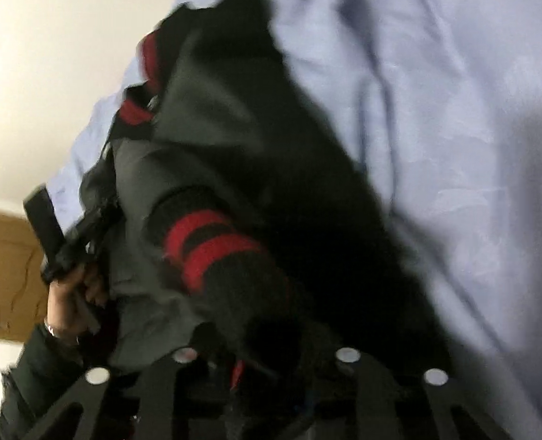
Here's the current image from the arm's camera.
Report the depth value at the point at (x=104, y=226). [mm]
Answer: 341mm.
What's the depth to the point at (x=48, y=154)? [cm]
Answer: 112.1cm.
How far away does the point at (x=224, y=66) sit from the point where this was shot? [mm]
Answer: 198mm.
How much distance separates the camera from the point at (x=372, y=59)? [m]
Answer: 0.143m.
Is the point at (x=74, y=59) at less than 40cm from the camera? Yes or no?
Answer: No.
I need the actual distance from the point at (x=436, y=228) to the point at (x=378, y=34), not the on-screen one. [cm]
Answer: 11.5cm.
